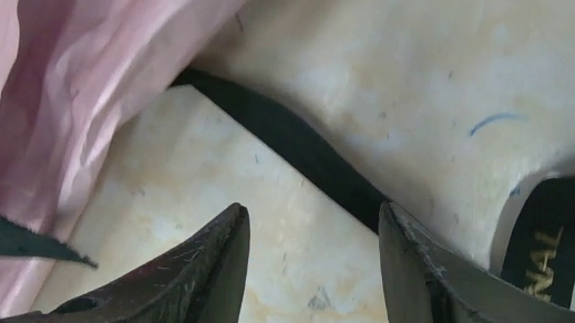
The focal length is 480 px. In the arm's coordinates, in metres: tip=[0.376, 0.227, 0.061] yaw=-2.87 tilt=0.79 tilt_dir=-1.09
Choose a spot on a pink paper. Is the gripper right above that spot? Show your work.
Pink paper: pixel (10, 135)
Spot straight below the gripper: (336, 188)
Offset right in the picture ≈ -0.122 m
Offset up in the picture ≈ 0.020 m
Picture right, in the arm's axes = (cos(yaw), sin(yaw)) = (cos(-2.87), sin(-2.87)) = (-0.963, -0.268)
Picture up, in the arm's axes = (-sin(yaw), cos(yaw)) = (0.268, -0.963)
Move = offset right × picture right + offset up × picture up = -0.122 × (-0.963, -0.268) + 0.020 × (0.268, -0.963) = (0.123, 0.013) m
Goal = tip + move = (0.376, 0.227) + (0.123, 0.013) = (0.499, 0.240) m
Distance to move = √(0.123² + 0.013²) = 0.124 m
Lined up (within 0.02 m)? 0.124 ≥ 0.02, so no
